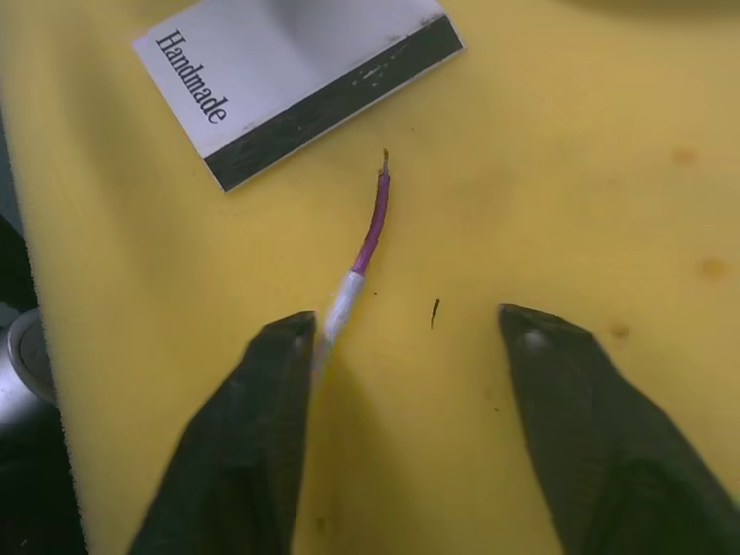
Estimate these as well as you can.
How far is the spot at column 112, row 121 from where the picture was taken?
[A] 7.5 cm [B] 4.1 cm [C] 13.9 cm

[C]

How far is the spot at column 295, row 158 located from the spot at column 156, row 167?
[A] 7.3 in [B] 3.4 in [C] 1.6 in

[C]

